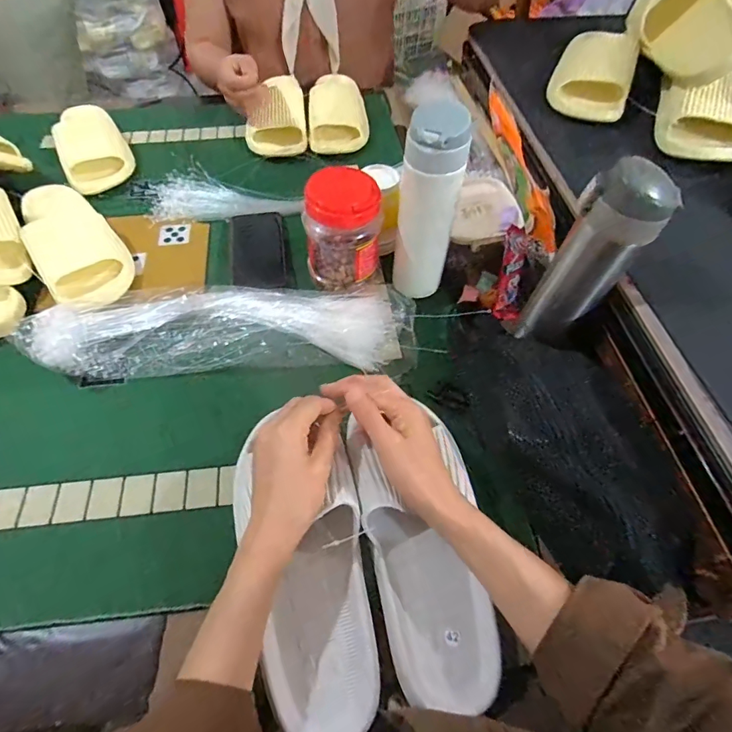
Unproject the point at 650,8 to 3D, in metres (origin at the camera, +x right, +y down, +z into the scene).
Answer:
(0.386, -0.489, 0.613)

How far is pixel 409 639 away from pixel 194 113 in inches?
40.10

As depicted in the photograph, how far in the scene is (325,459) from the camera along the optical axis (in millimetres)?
382

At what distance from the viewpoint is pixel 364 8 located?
33.18 inches

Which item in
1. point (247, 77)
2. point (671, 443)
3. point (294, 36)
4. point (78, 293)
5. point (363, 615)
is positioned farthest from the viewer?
point (294, 36)

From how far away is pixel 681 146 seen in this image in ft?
1.969

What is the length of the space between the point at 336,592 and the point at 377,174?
1.595 ft

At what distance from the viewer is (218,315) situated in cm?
54.2

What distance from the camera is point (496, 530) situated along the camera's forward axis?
0.369 m

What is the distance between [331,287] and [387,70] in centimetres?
63.8

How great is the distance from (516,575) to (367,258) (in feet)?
1.213

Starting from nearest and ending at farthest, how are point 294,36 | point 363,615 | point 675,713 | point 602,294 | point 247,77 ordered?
point 675,713
point 363,615
point 602,294
point 247,77
point 294,36

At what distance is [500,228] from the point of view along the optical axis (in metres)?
0.590

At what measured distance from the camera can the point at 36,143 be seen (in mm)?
795

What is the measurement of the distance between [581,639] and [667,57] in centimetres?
71.5

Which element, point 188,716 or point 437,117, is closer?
point 188,716

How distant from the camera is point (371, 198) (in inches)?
19.63

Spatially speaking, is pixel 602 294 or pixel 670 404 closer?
pixel 670 404

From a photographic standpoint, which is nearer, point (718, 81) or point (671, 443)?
point (671, 443)

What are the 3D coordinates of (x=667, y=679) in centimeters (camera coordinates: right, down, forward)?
(18.9, 19.7, 30.1)

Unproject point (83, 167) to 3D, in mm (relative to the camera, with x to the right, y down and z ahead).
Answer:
(-454, -318, 689)

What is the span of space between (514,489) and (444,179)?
0.317 meters

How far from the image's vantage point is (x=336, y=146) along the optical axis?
77.2cm
